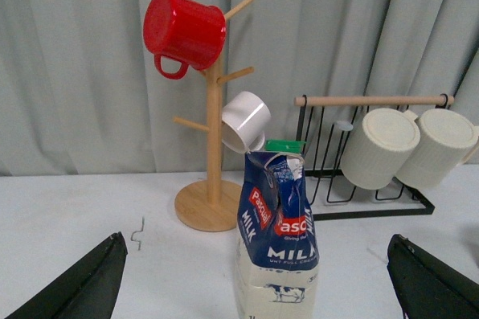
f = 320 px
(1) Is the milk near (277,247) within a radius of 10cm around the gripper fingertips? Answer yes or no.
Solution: No.
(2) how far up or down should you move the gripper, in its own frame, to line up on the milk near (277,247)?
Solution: Down 11.5cm.
